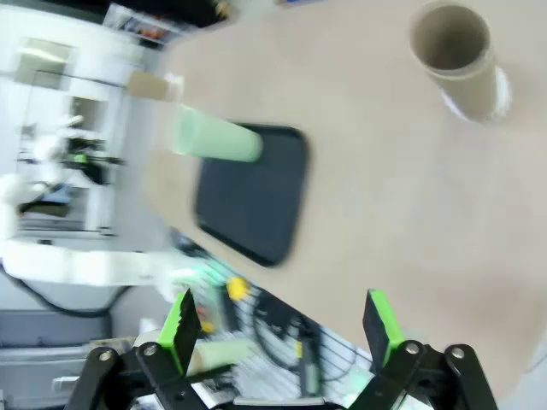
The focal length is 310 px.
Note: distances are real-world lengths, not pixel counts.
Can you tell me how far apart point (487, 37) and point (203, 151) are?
1.550 feet

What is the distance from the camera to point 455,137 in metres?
0.358

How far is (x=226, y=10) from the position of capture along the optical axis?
217.3cm

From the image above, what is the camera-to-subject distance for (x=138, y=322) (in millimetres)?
3302

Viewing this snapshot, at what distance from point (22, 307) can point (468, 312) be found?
15.519 ft

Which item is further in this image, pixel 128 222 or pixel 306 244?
pixel 128 222

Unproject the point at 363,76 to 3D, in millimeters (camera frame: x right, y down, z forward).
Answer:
(143, -227, 458)

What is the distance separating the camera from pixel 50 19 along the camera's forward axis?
8.360 feet

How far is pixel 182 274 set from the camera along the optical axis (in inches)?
39.14

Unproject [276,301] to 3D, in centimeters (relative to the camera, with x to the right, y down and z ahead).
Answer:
(0.2, 21.4, 74.9)

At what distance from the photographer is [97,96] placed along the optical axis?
3.355 meters

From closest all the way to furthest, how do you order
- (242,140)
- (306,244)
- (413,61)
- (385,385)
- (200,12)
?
(385,385) < (413,61) < (306,244) < (242,140) < (200,12)

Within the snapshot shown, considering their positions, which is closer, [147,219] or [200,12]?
[200,12]

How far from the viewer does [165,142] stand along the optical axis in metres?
0.940

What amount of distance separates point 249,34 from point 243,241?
0.491m

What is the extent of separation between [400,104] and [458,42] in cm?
15.3

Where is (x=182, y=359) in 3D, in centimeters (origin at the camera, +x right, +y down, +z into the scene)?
(-3.5, 5.5, 10.6)

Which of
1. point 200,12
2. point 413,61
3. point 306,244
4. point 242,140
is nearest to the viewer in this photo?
point 413,61

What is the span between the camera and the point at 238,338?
2.809ft

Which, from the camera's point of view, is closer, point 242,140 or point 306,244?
point 306,244

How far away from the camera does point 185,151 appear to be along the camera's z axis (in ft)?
1.721

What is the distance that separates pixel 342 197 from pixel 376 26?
0.985ft

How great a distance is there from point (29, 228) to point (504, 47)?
4533 millimetres
